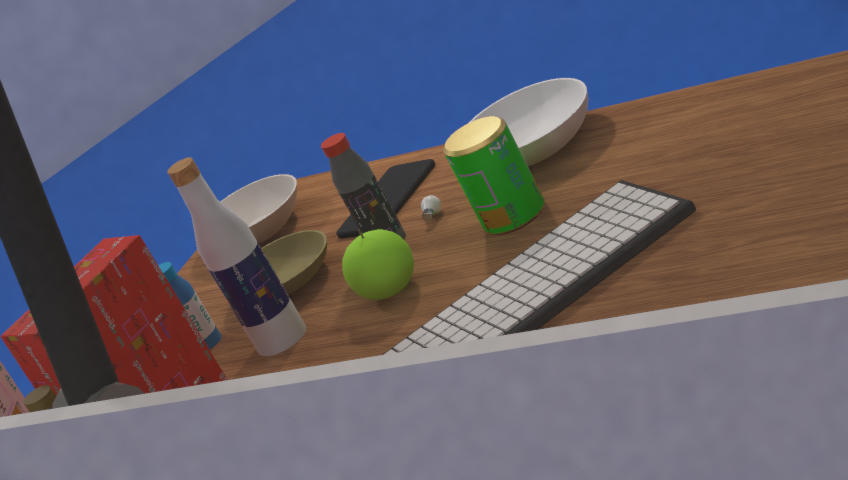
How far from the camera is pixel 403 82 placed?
198.49 inches

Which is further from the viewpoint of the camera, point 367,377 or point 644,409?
point 367,377

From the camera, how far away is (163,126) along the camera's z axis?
5650mm

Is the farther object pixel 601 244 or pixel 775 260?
pixel 601 244

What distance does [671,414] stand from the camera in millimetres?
1380

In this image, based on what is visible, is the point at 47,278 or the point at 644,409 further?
the point at 47,278

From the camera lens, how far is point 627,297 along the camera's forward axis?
1852 mm

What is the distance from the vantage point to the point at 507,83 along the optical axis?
15.429 feet

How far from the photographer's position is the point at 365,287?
6.753 ft

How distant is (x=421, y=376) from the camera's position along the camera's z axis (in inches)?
57.36

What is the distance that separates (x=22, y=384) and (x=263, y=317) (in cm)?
253.7

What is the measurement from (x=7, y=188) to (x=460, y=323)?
19.10 inches

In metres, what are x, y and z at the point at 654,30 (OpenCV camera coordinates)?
(0.543, -0.493, 4.563)

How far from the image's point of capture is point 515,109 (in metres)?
2.302

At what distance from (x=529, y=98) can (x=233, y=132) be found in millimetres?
3093

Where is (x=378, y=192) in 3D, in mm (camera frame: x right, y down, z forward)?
(-51, -53, 2174)

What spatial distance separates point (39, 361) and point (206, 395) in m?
0.403
